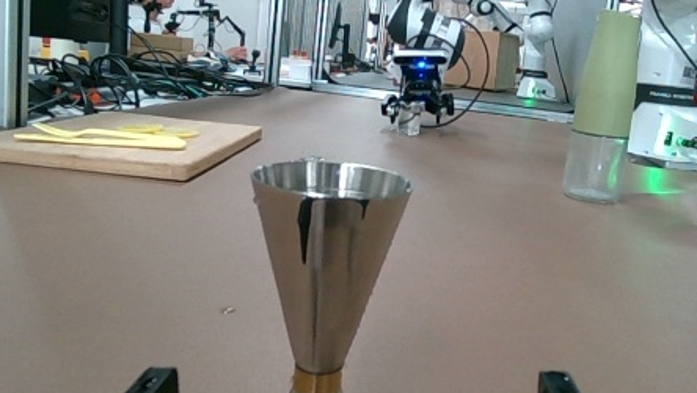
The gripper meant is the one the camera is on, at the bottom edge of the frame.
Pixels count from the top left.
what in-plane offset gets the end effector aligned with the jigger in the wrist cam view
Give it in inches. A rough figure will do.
left: 0 inches and up: 2 inches

